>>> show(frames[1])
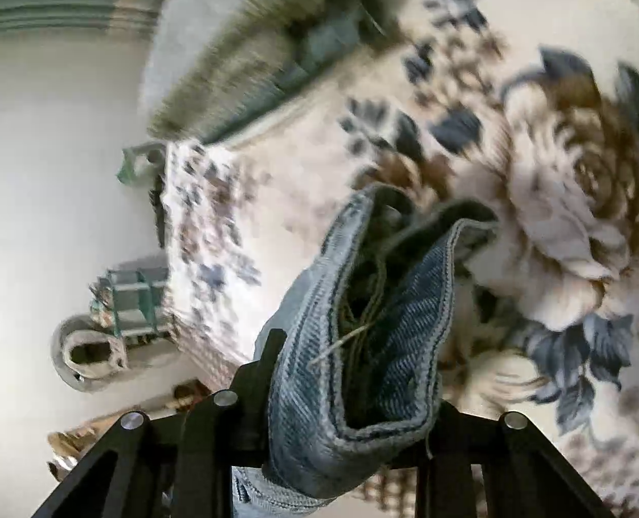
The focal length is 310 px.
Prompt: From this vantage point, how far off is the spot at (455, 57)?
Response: 225 mm

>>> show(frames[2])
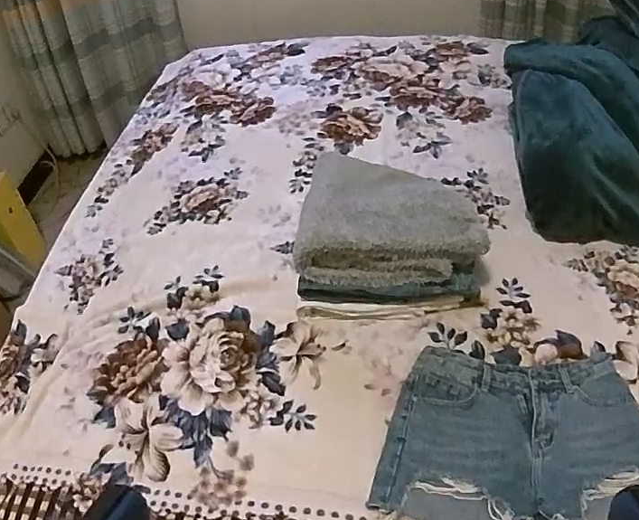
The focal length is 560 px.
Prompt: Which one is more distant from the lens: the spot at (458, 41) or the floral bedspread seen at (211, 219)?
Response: the spot at (458, 41)

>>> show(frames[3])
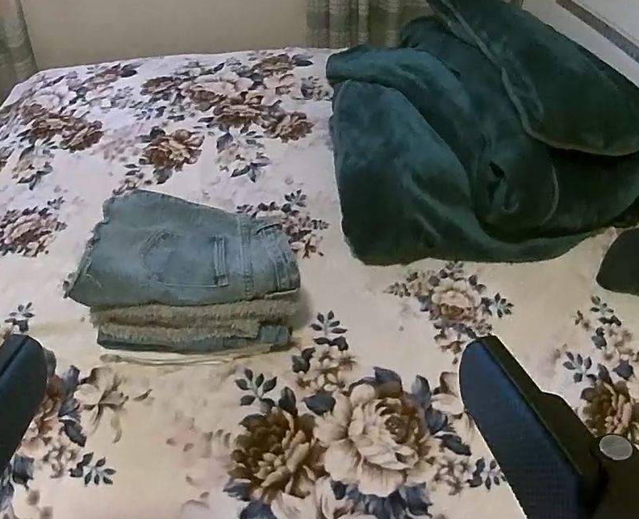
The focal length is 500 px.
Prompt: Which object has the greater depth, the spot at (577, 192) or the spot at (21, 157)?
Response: the spot at (21, 157)

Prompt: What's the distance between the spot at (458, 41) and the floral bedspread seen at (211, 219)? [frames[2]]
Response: 1103 mm

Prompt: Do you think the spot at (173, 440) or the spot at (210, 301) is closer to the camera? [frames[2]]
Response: the spot at (173, 440)

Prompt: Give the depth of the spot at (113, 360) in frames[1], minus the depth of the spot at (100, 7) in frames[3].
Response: -463 mm

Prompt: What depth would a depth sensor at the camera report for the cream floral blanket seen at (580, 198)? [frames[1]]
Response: 165 mm

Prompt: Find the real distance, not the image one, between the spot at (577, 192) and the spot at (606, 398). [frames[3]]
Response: 440 mm

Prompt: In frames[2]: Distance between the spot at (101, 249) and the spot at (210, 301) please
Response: 387 mm

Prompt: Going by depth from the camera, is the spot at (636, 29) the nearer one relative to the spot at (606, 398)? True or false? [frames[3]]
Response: false

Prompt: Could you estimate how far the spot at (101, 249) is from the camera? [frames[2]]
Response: 1269 mm

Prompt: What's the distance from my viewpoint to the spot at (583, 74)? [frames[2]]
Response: 1206 mm

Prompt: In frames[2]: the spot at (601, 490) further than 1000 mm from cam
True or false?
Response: false

